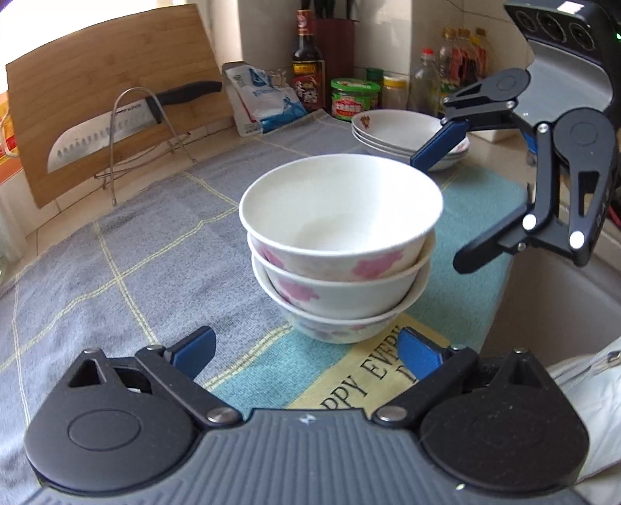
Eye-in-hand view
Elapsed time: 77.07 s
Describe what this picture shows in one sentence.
A robot gripper faces a stack of floral bowls on a cloth-covered kitchen counter, with a second gripper, a knife, a cutting board, plates and condiments nearby.
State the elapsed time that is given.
The elapsed time is 77.07 s.
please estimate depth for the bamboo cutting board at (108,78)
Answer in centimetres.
That's 29.0 cm.
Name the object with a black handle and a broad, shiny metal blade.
A kitchen knife.
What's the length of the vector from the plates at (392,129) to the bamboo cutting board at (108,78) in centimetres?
That's roughly 47.5 cm.
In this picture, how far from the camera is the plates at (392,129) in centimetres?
Depth: 45.2 cm.
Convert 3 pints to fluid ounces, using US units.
48 US fluid ounces.
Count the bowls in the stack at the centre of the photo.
There are three bowls in the stack.
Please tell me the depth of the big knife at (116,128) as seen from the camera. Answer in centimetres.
Estimated at 31.6 cm.
